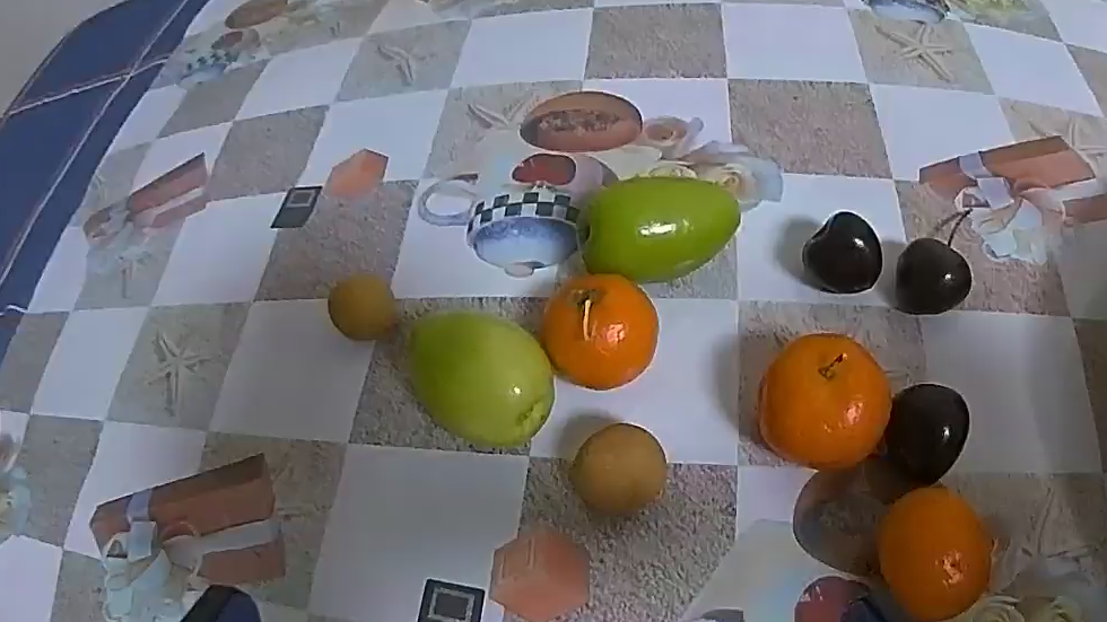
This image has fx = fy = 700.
If a scanner read this picture from top to bottom, which of the small orange at pixel (935,551) or the dark cherry at pixel (927,432) would get scanned first? Answer: the dark cherry
Sweeping the gripper from the image's right edge toward its left edge, which object does it meet first, the dark cherry at pixel (927,432) or the little brown fruit at pixel (619,466)? Answer: the dark cherry
Suppose the picture is reflected across a vertical line. Would the little brown fruit at pixel (619,466) then sit to the left or right of the small orange at pixel (935,551)? Answer: right
Seen through the back of a slide of this image, which side holds the dark cherry at pixel (927,432), right or left? Answer: left
Would the dark cherry at pixel (927,432) have a smaller row number than the small orange at pixel (935,551) in an image array where row 0 is the top? Answer: yes
